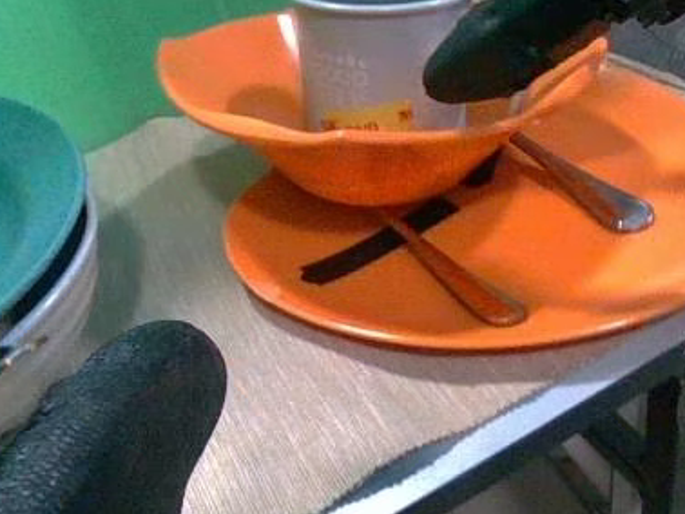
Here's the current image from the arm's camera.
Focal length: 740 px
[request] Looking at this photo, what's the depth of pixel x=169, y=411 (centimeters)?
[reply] 8.3 cm, roughly.
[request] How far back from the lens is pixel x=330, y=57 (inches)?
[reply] It's roughly 12.0 in from the lens.
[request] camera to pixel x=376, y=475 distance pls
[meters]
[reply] It's roughly 0.233 m from the lens.
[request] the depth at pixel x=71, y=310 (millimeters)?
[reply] I'd estimate 253 mm.
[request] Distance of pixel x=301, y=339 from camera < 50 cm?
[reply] Yes
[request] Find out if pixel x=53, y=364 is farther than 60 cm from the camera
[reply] No
